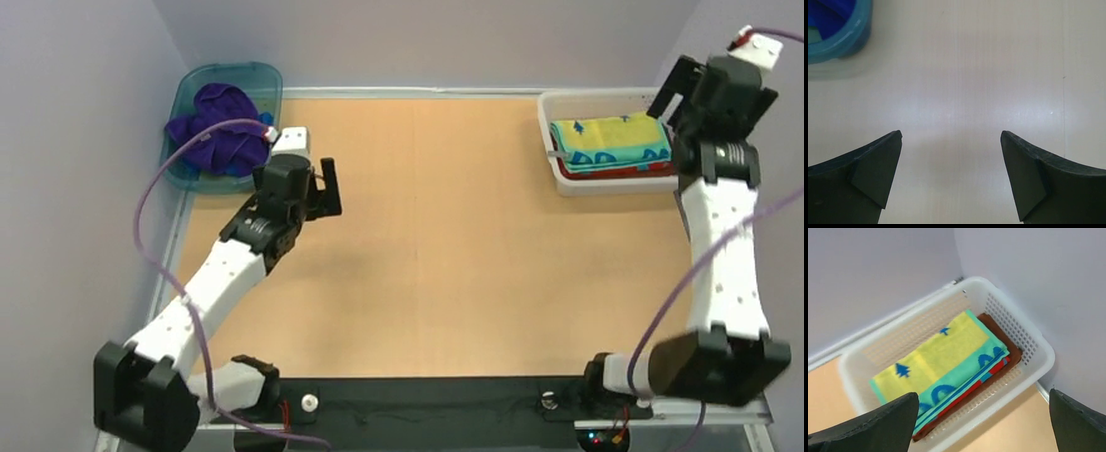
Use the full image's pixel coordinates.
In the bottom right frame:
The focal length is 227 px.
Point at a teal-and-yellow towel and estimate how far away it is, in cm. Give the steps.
Location: (944, 362)
Edge pixels: (918, 346), (960, 395)
Apparent size = √((960 - 918)² + (395 - 346)²) = 65 px
True size ≈ 13.4 cm
Distance from the camera = focal length × true size / apparent size = 227 × 13.4 / 65 = 46.8 cm
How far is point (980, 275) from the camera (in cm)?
52.1
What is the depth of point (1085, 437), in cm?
9.3
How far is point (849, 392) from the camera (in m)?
0.400
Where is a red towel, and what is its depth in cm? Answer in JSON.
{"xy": [973, 388], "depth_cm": 45.1}
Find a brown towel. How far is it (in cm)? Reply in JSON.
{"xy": [1007, 345], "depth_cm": 47.5}
